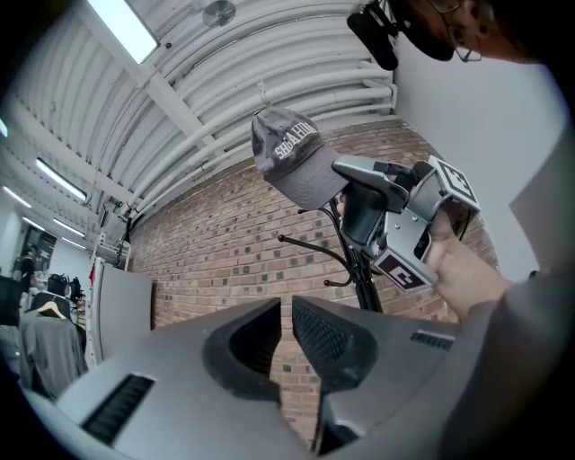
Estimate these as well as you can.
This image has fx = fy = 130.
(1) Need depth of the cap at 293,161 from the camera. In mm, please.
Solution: 195
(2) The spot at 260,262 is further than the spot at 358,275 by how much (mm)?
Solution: 441
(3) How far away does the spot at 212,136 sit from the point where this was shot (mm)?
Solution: 1232
